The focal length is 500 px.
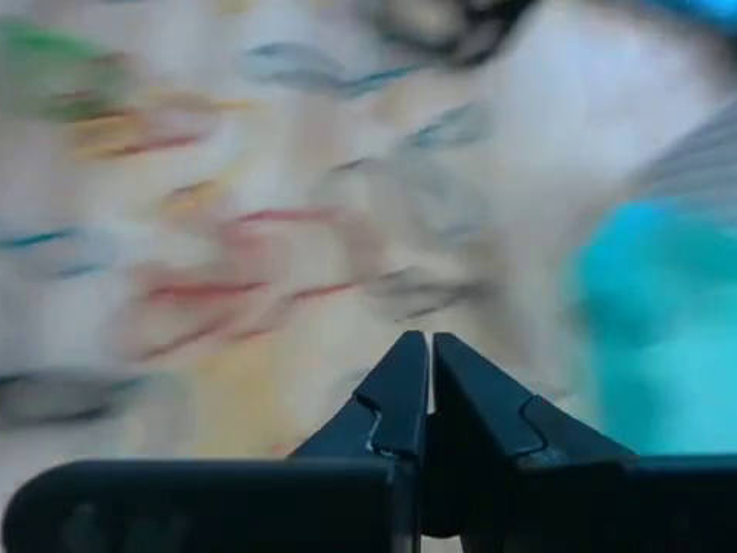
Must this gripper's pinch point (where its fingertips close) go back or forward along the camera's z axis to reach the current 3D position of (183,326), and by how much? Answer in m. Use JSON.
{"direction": "forward", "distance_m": 0.152}

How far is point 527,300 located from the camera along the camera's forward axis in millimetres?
336

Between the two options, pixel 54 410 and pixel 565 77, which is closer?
pixel 54 410

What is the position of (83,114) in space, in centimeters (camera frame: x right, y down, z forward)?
(-16.4, -9.3, 29.3)

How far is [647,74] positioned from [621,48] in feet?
0.13

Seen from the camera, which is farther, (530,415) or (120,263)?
(120,263)

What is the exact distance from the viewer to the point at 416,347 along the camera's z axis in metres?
0.10

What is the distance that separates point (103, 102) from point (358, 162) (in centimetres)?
15.7

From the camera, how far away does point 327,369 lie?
27.4 cm

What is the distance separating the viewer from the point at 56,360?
0.779 ft

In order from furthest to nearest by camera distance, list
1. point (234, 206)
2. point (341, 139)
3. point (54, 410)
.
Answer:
point (341, 139) → point (234, 206) → point (54, 410)

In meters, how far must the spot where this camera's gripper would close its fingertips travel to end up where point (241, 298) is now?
0.19

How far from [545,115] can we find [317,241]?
0.25 metres

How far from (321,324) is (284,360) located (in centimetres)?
2.9

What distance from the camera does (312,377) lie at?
270mm

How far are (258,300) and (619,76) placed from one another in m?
0.44

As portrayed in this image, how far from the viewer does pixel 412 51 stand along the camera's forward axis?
40.8cm

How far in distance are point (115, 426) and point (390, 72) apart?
0.31m

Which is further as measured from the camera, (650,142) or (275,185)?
(650,142)

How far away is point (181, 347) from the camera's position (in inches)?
10.10

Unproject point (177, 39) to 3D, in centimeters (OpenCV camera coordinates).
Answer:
(-12.8, -15.9, 33.8)

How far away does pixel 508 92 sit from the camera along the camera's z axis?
0.42m

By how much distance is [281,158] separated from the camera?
32.4 cm

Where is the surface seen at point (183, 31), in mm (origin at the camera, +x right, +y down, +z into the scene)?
(-126, -167, 343)

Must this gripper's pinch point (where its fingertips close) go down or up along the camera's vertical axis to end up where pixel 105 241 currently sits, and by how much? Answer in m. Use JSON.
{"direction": "up", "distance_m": 0.036}

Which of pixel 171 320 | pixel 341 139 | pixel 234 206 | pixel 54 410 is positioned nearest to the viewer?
pixel 54 410

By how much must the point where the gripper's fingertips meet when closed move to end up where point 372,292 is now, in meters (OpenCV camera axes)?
(-0.013, -0.008, 0.194)
